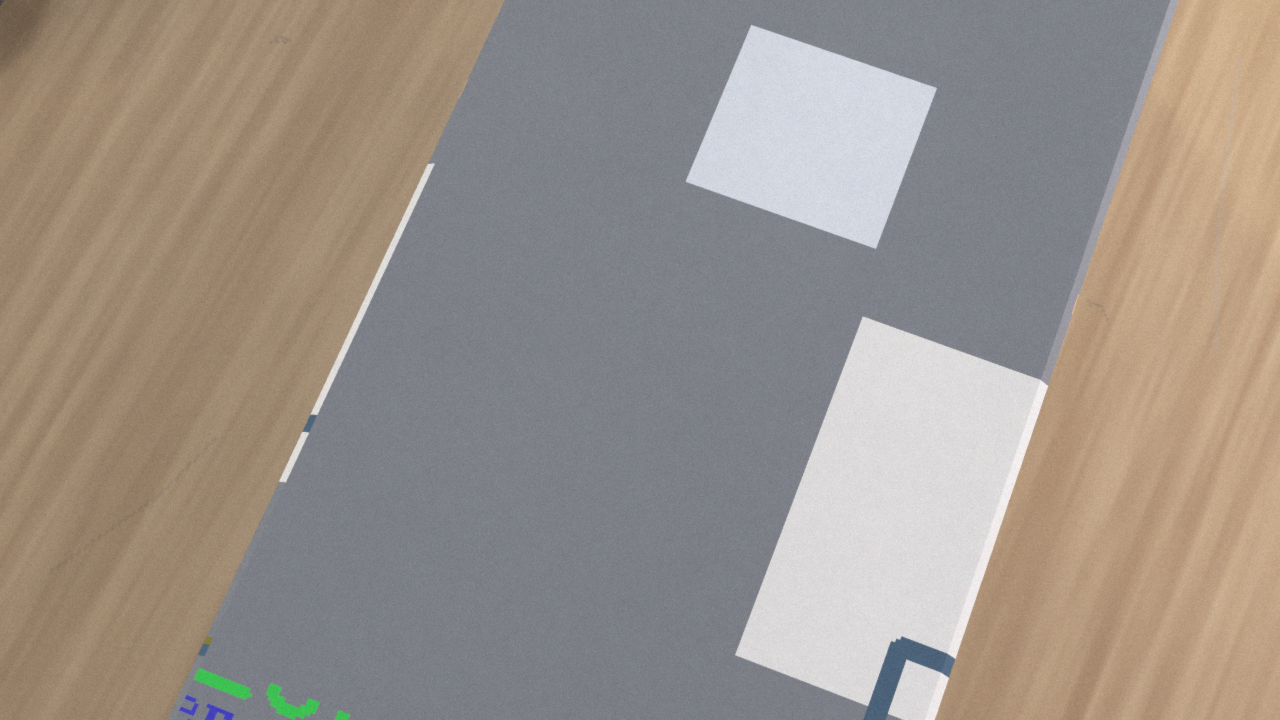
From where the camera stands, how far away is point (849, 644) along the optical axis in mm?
162

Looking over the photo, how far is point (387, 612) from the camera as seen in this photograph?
0.163 m

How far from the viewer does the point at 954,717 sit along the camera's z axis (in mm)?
390

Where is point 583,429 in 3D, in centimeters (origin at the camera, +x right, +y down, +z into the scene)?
(-0.5, 0.6, 16.8)

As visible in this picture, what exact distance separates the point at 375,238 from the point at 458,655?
0.272 meters

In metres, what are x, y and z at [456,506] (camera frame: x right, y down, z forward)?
(-0.016, 0.012, 0.166)

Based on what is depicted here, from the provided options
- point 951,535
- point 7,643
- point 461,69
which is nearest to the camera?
point 951,535

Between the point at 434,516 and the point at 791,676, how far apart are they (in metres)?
0.033

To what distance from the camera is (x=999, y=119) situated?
0.178 m

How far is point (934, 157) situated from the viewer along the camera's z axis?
0.177 m

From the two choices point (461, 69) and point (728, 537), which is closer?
point (728, 537)

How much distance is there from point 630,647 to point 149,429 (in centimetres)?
26.9

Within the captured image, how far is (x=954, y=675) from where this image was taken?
39.3 centimetres

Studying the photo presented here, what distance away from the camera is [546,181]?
6.93 inches

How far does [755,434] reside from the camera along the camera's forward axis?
0.168m

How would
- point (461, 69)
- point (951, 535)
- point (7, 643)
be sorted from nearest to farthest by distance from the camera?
point (951, 535)
point (7, 643)
point (461, 69)

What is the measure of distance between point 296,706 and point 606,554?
0.093 ft

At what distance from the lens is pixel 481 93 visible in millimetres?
179

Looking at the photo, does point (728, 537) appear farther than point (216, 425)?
No

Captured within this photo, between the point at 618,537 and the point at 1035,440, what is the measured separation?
0.258m

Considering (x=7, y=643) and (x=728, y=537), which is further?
(x=7, y=643)

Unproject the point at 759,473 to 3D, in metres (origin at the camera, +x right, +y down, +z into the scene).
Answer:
(0.010, 0.010, 0.167)

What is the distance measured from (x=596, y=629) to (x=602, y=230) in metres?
0.036
